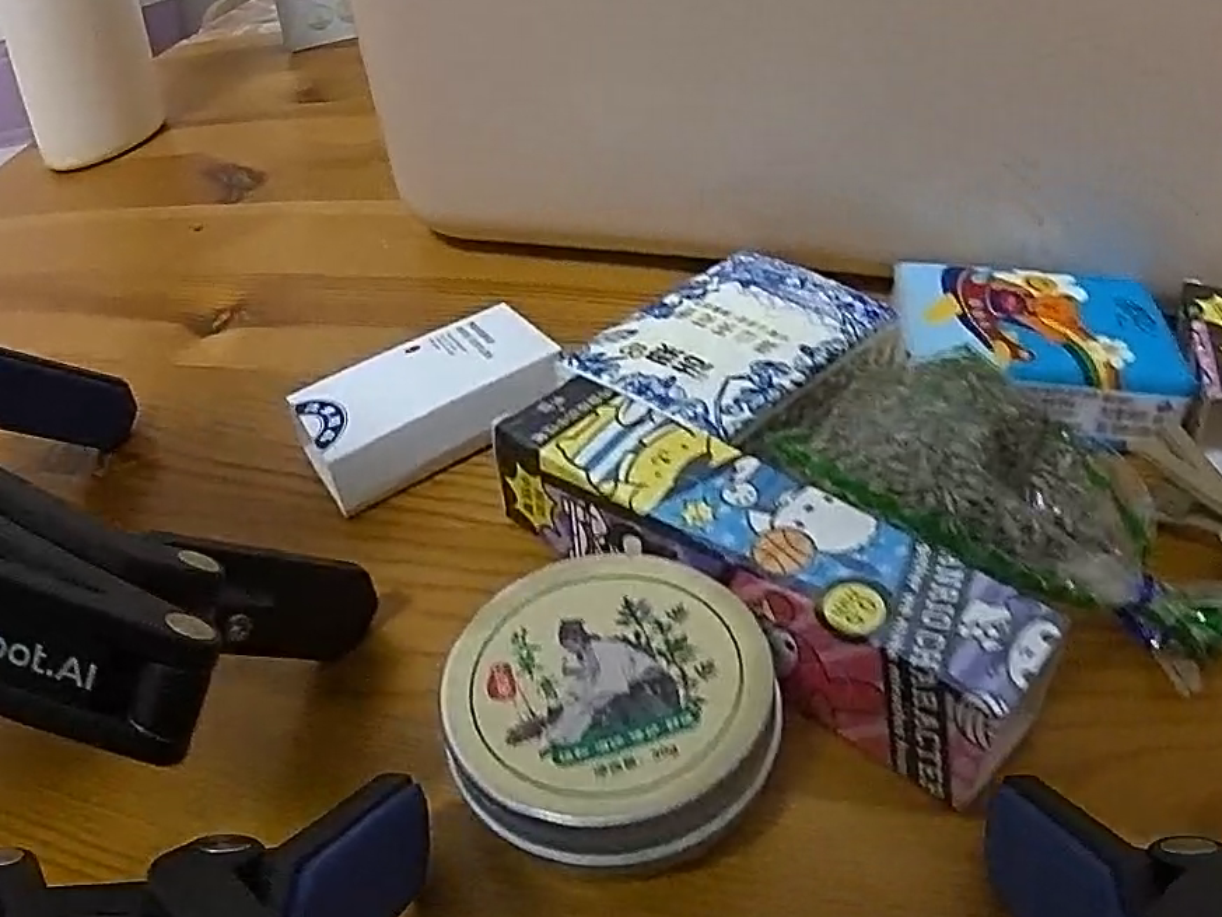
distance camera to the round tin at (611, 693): 16 centimetres
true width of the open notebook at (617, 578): can't see any open notebook
